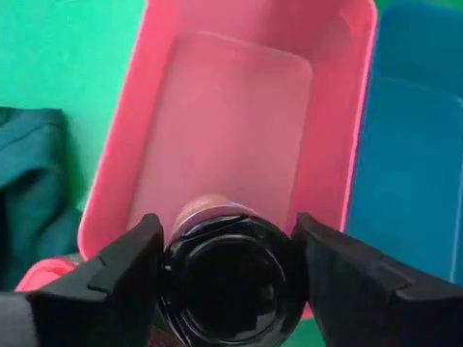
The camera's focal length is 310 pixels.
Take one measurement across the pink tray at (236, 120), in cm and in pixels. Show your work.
Real span ≈ 13.1 cm
Edge pixels: (111, 129), (358, 129)
Span in pixels = 358 - 111 = 247 px
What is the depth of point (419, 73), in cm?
22.8
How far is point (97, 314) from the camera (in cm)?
5.3
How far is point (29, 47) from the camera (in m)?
0.229
